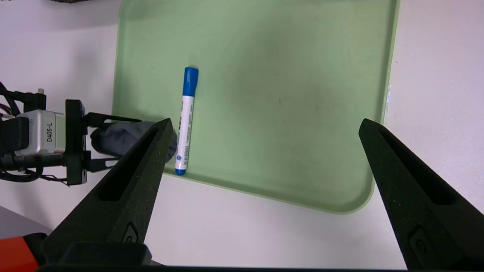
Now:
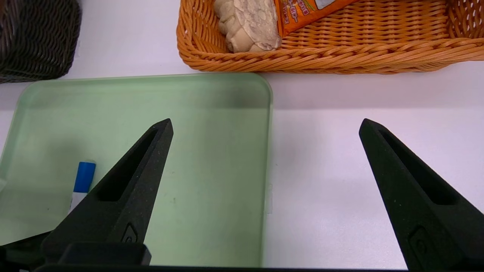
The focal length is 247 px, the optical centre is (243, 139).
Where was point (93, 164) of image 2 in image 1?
[197, 70]
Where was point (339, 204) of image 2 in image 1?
[473, 105]
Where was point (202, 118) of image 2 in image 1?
[307, 16]
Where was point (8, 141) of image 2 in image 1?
[117, 52]
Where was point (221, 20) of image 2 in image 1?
out of view
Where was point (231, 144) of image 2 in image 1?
[342, 42]
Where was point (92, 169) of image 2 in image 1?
[196, 74]
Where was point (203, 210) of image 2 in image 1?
[310, 112]
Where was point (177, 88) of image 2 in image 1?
out of view
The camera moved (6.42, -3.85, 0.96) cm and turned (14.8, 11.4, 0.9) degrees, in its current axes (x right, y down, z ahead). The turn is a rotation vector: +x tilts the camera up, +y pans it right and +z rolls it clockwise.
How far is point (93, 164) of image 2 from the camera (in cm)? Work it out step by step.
Same point in image 1: (197, 70)
Lens distortion: small
Corrected for the turn = (197, 70) rotated by (-14.8, -11.4, -0.9) degrees = (145, 135)
Disparity in x = 145 - 93 = 52 px
Pixels from centre = 145 - 243 = -98 px
Depth = (focal length * move right - pixels from centre * move ahead) / disparity = (247 * 6.42 - (-98) * 0.96) / 52 = (1585.74 - (-94.08)) / 52 = 1679.82 / 52 = 32.3 cm
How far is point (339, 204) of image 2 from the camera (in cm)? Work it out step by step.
Same point in image 1: (473, 105)
Lens distortion: small
Corrected for the turn = (473, 105) rotated by (-14.8, -11.4, -0.9) degrees = (394, 167)
Disparity in x = 394 - 339 = 55 px
Pixels from centre = 394 - 243 = 151 px
Depth = (focal length * move right - pixels from centre * move ahead) / disparity = (247 * 6.42 - 151 * 0.96) / 55 = (1585.74 - 144.96) / 55 = 1440.78 / 55 = 26.2 cm
